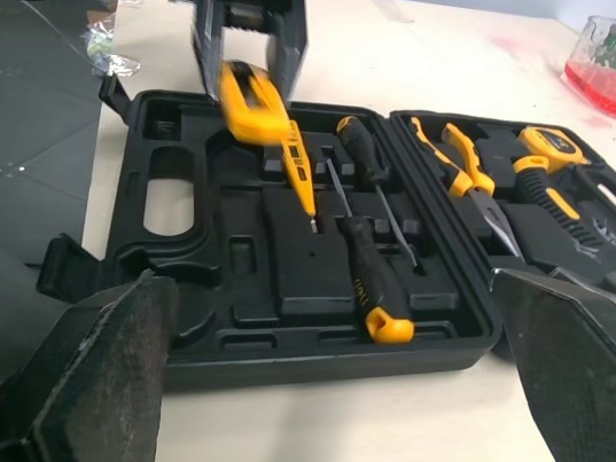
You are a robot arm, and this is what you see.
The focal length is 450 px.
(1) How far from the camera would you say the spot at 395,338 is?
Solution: The spot at 395,338 appears at a camera distance of 21.5cm.
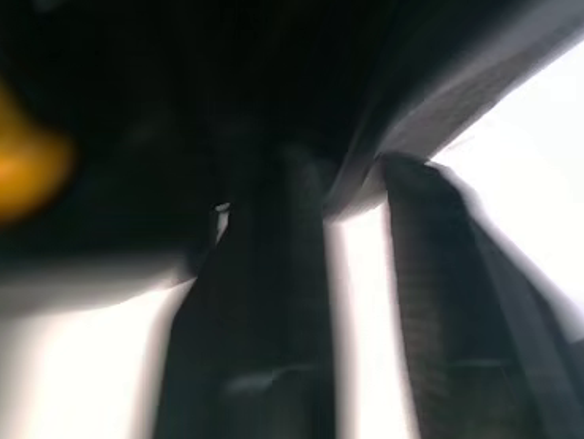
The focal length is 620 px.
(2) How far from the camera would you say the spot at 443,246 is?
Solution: The spot at 443,246 appears at a camera distance of 7.2cm.
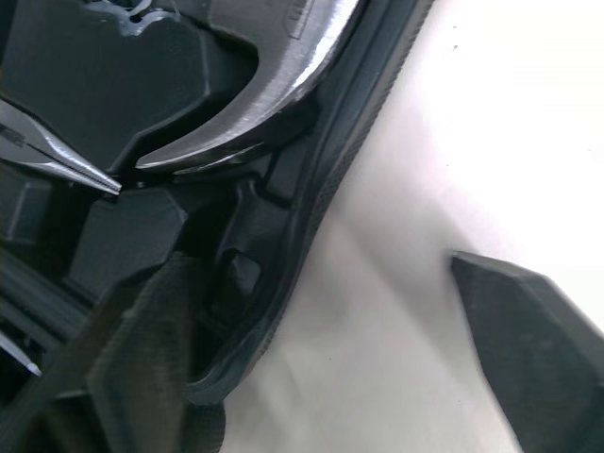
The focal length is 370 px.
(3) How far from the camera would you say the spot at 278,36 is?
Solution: The spot at 278,36 appears at a camera distance of 8.6cm.
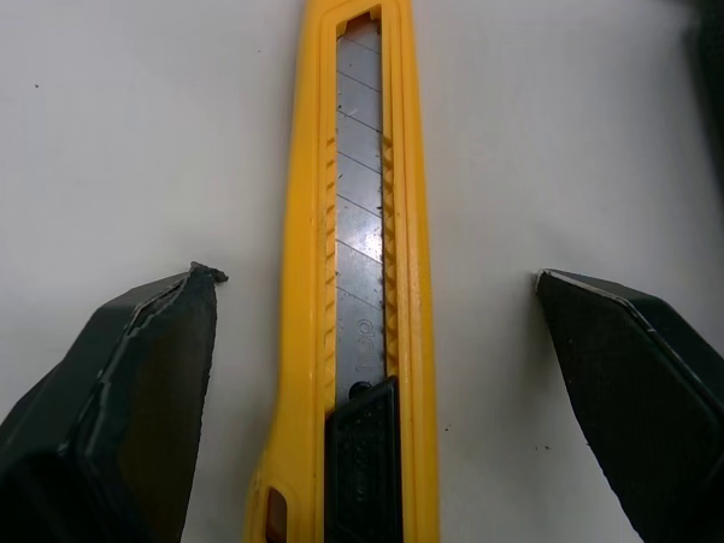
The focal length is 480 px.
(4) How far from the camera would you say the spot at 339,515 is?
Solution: The spot at 339,515 appears at a camera distance of 7.4cm.
